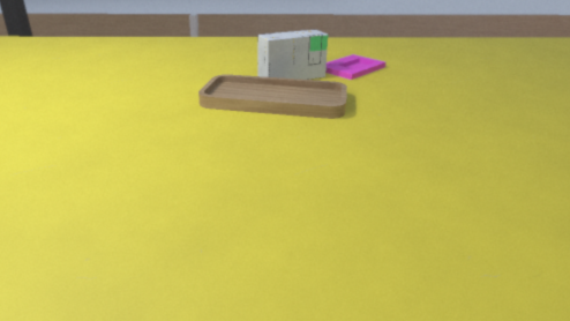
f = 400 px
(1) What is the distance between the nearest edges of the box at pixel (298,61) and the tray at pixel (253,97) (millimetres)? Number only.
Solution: 9
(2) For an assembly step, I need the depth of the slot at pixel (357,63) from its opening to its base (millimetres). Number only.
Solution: 7
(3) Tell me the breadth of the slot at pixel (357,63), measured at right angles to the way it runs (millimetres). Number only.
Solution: 30
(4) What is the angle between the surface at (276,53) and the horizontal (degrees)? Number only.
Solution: 90
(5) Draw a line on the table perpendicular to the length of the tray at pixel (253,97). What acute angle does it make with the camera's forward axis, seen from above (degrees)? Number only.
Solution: 9
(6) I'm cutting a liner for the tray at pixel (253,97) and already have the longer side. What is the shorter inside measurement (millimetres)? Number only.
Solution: 70
